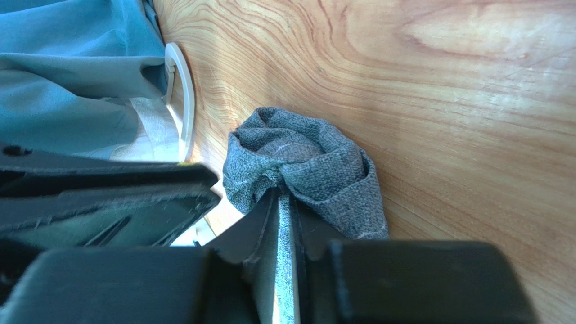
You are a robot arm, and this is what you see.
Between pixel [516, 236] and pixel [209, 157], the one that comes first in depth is pixel [516, 236].
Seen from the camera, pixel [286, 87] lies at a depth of 152 millimeters.
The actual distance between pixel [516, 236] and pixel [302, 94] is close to 99 millimeters.
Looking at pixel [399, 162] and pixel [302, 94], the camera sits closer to pixel [399, 162].
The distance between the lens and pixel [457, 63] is 77 millimeters.
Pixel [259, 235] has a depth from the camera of 86 millimeters.
